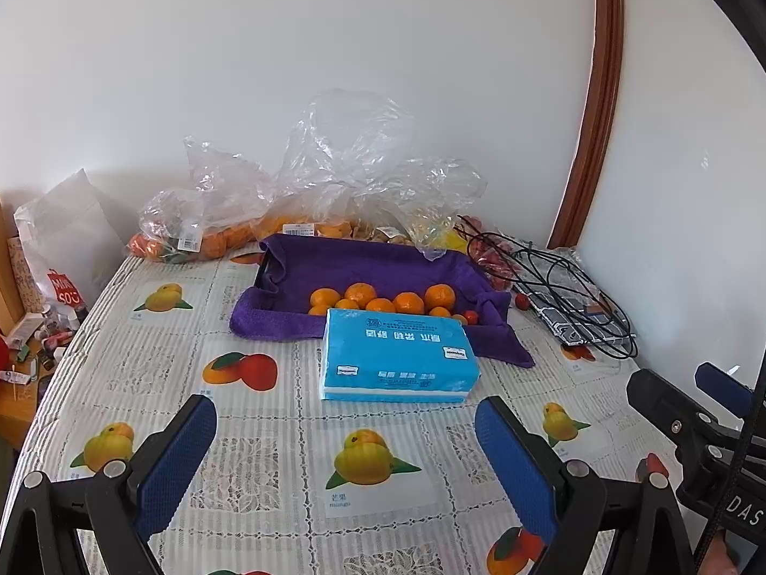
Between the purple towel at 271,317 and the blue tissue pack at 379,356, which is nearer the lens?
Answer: The blue tissue pack.
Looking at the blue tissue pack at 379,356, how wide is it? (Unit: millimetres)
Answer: 92 millimetres.
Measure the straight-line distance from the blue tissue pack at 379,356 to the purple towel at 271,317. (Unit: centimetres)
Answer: 13.6 centimetres.
